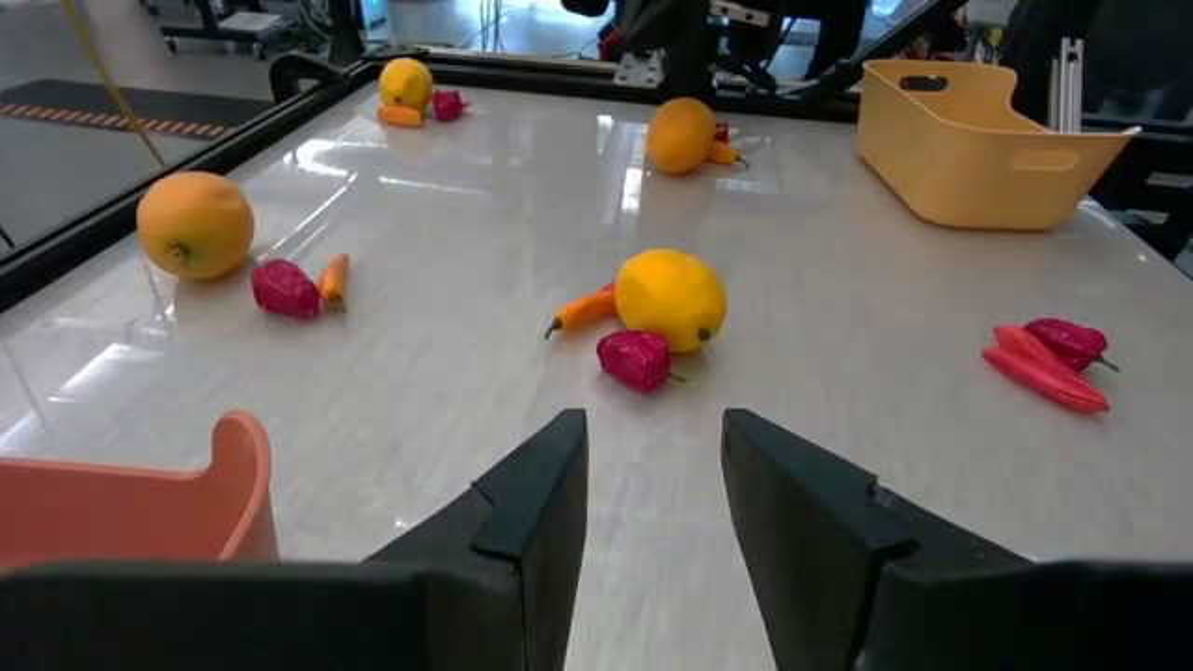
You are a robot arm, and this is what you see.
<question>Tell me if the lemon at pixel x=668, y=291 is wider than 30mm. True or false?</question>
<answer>True.</answer>
